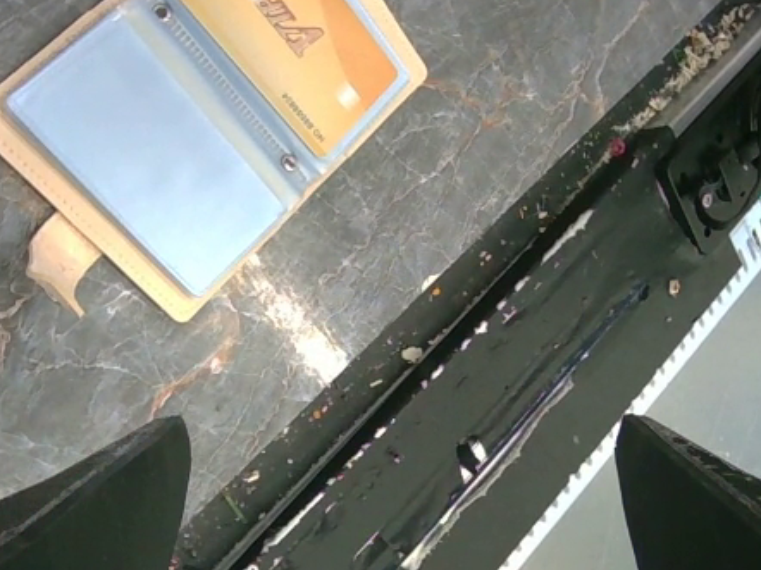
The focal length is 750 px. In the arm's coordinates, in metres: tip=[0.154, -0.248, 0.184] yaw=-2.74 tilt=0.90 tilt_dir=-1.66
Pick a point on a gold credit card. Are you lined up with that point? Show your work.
Gold credit card: pixel (264, 0)
Spot straight below the gripper: (181, 342)
Error right in the picture ~ 0.033 m
Error up in the picture ~ 0.133 m
Picture right, in the arm's axes = (cos(yaw), sin(yaw)) = (cos(-2.74), sin(-2.74)) = (-0.920, -0.391)
Picture up, in the arm's axes = (-sin(yaw), cos(yaw)) = (0.391, -0.920)
Move = error right * picture right + error up * picture up = 0.033 * (-0.920, -0.391) + 0.133 * (0.391, -0.920) = (0.022, -0.135) m
New position = tip + move = (0.154, -0.248) + (0.022, -0.135) = (0.176, -0.383) m
Distance to move = sqrt(0.022**2 + (-0.135)**2) = 0.137 m
Lined up (within 0.02 m)? 0.137 >= 0.02, so no
